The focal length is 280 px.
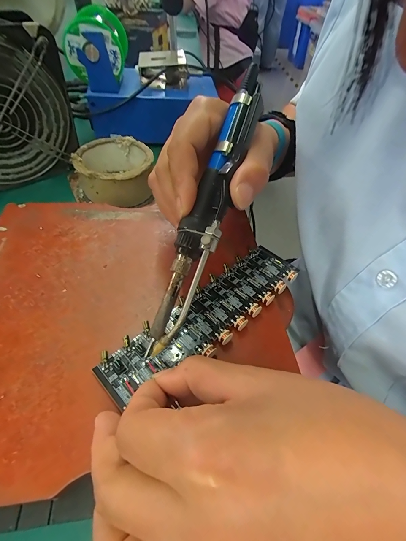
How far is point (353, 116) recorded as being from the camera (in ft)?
0.661

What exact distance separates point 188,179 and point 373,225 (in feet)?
0.430

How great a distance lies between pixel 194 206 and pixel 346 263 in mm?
117

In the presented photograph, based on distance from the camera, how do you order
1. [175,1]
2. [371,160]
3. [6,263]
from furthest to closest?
1. [175,1]
2. [6,263]
3. [371,160]

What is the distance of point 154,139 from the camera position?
0.432 metres

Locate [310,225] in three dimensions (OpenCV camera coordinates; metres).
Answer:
(0.091, -0.038, 0.235)

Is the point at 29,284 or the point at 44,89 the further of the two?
the point at 44,89

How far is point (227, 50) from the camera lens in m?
1.196

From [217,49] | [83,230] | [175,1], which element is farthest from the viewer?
[217,49]

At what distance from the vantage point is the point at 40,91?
29.2 cm

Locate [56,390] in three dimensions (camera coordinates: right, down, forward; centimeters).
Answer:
(-8.5, 7.0, 16.2)

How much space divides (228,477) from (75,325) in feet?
0.469

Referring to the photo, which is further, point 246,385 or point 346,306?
point 346,306

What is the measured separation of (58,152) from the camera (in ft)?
1.126

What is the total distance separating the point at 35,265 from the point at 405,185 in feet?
0.890

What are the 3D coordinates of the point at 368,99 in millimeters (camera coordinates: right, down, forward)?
(115, -119, 195)

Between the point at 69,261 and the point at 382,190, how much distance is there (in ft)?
0.783

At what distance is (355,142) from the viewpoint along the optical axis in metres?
0.201

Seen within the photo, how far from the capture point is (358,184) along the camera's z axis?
0.201 meters

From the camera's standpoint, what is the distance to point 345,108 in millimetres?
204

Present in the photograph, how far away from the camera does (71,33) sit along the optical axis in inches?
12.74

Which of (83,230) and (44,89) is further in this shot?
(44,89)

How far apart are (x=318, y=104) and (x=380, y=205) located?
0.307 ft
